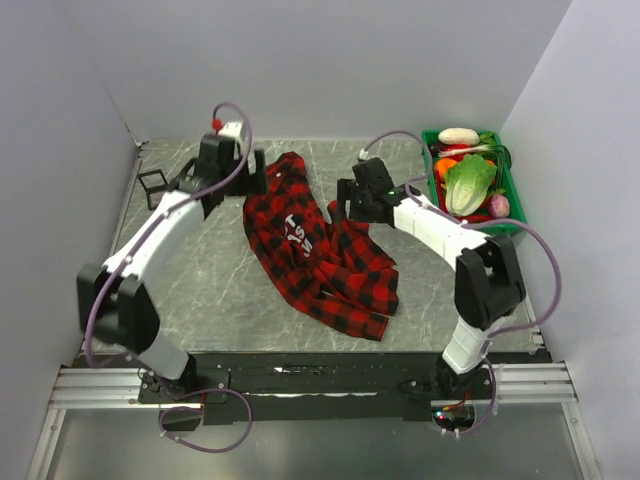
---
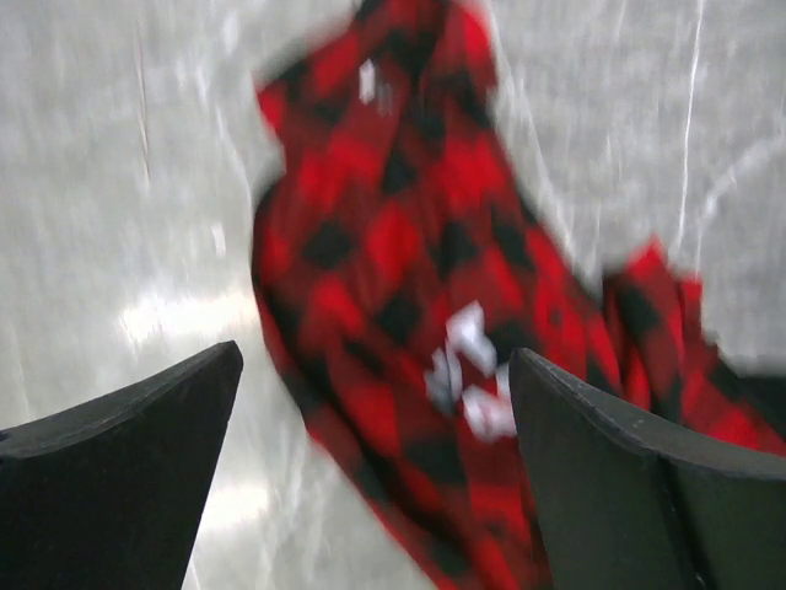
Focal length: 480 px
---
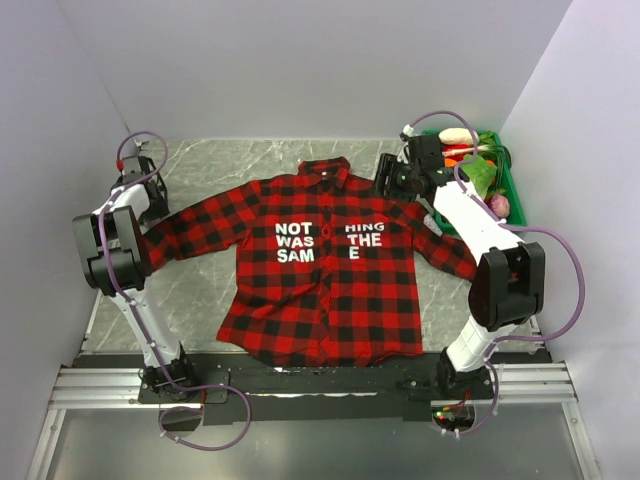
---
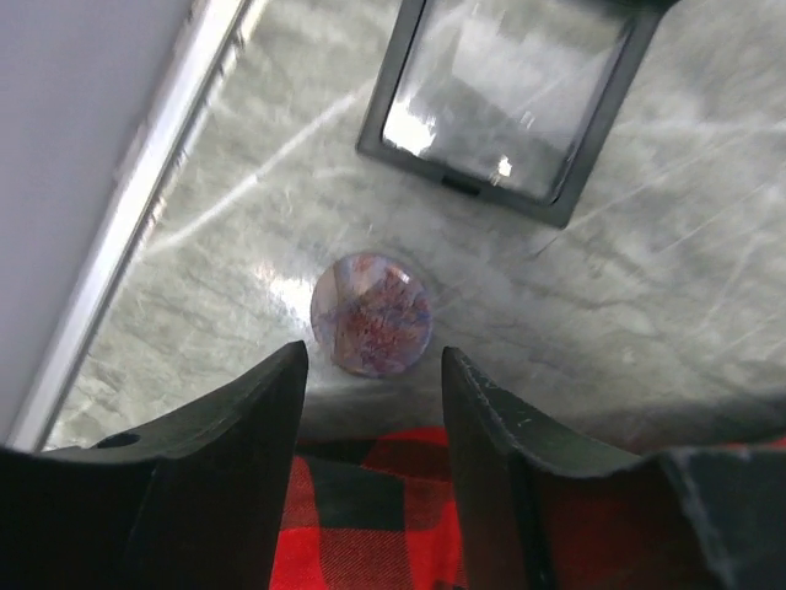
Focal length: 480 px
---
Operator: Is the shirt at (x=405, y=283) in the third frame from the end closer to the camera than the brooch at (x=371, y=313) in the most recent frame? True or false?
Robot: False.
